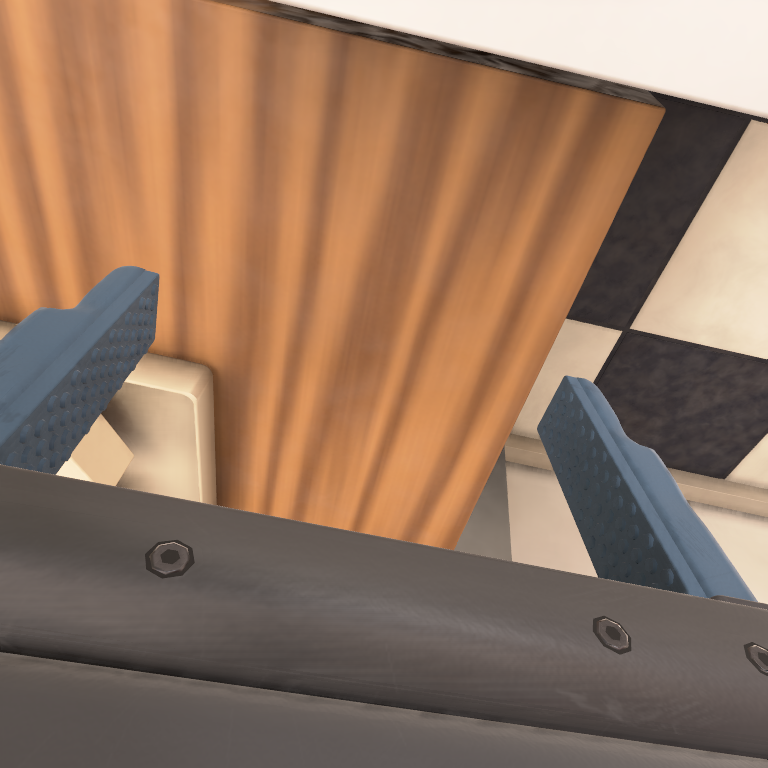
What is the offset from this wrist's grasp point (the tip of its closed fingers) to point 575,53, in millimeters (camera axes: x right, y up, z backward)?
(61, 88, -7)

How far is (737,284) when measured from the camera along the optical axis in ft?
4.092

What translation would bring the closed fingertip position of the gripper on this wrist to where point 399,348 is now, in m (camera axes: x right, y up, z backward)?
(0.017, 0.021, -0.282)

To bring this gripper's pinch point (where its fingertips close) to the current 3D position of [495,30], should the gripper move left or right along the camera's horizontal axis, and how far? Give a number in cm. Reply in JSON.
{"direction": "right", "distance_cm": 3.7}

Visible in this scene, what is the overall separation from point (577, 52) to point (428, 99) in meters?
0.175

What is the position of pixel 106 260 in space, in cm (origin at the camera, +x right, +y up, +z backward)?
(-20.8, 9.3, -41.4)

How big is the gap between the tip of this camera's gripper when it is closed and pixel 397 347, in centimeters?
28.3

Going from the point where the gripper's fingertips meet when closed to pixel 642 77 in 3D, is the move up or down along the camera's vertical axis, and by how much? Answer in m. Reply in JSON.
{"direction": "up", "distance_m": 0.082}

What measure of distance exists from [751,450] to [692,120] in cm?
96.9

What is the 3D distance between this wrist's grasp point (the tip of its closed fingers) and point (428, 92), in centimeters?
23.0

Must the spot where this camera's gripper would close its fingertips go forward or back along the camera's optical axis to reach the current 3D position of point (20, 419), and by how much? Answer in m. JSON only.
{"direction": "back", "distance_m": 0.068}

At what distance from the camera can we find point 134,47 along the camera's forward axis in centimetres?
31.9

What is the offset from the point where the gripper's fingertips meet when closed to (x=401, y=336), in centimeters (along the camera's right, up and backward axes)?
(1.9, 2.9, -27.4)

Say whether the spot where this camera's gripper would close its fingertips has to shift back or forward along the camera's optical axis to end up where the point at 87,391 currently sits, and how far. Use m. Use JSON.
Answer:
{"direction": "back", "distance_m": 0.046}

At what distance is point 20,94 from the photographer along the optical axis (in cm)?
34.3

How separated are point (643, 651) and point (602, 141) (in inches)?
12.77

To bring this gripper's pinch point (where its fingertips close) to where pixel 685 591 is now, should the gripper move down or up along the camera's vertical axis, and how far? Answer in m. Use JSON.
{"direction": "down", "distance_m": 0.043}

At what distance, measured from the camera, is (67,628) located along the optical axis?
48 mm

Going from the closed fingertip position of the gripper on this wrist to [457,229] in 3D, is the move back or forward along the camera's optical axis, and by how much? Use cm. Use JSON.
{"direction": "forward", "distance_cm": 21.4}

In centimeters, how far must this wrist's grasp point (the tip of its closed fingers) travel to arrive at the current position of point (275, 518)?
9.1
